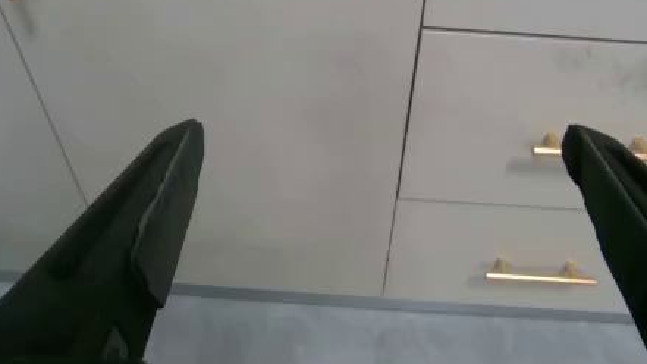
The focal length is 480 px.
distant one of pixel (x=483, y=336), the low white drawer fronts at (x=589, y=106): pixel (x=483, y=336)
